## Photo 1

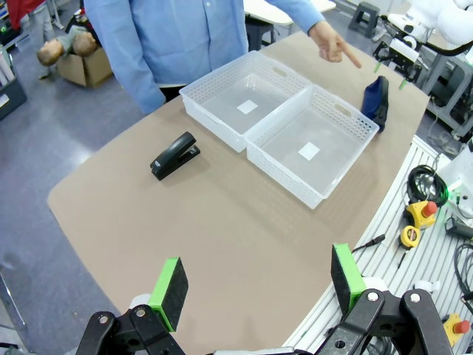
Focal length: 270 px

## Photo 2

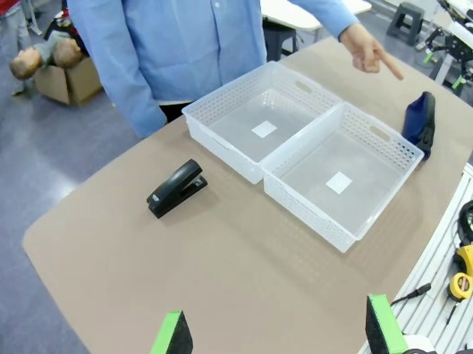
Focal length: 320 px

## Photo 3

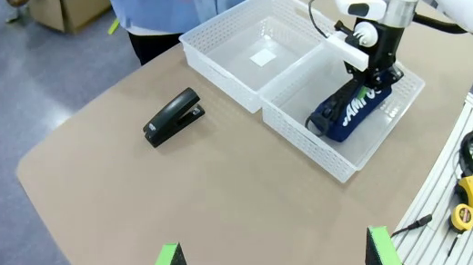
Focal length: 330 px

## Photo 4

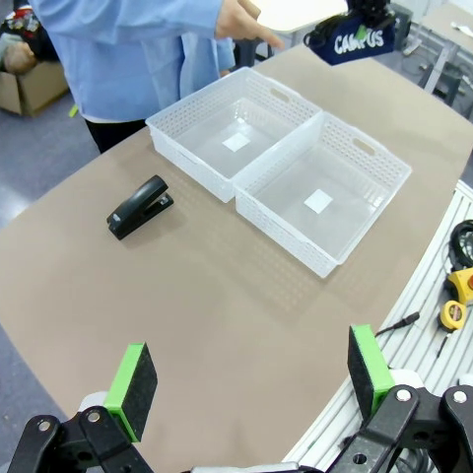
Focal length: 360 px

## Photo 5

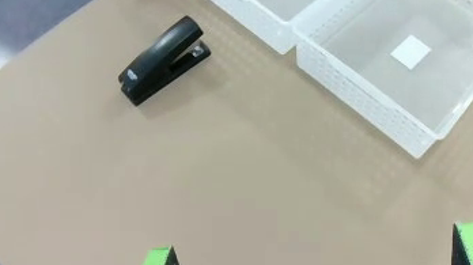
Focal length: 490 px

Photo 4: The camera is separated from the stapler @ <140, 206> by 0.562 m.
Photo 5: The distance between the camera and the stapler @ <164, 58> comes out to 0.561 m.
